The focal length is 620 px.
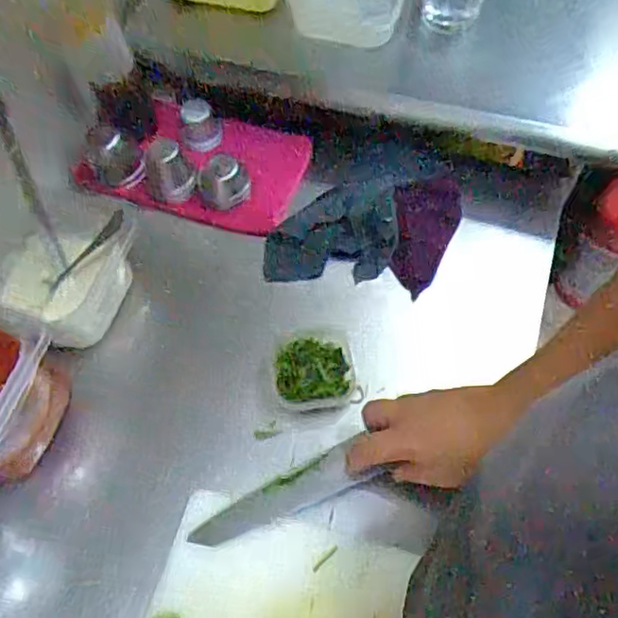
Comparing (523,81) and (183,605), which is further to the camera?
(523,81)

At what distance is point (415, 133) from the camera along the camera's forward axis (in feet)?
2.23

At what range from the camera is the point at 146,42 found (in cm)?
68.5

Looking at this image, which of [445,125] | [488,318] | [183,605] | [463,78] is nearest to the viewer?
[183,605]

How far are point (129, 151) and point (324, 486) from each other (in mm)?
438

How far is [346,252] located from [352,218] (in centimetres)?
3.9

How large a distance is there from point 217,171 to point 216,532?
1.283 ft

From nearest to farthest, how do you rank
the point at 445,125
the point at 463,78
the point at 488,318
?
1. the point at 445,125
2. the point at 488,318
3. the point at 463,78

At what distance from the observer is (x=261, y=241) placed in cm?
72.6

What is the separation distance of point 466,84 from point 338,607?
0.69 metres

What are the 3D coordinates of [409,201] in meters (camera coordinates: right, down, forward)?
(0.115, -0.123, 0.709)

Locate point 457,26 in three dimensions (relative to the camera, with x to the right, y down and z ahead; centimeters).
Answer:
(17.7, -33.5, 73.5)

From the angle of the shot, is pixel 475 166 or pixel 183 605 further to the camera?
pixel 475 166

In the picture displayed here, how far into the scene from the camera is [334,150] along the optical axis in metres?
0.72

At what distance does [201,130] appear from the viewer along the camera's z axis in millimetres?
749

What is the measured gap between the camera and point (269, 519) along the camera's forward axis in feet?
1.92

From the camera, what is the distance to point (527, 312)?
751 mm

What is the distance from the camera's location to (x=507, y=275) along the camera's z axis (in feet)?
2.46

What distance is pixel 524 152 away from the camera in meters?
0.69

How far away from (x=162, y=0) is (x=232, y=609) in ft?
2.05

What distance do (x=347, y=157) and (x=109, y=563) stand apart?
50.4 centimetres

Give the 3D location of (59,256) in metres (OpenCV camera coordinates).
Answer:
(-0.279, -0.058, 0.690)

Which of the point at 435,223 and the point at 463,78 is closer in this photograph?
the point at 435,223
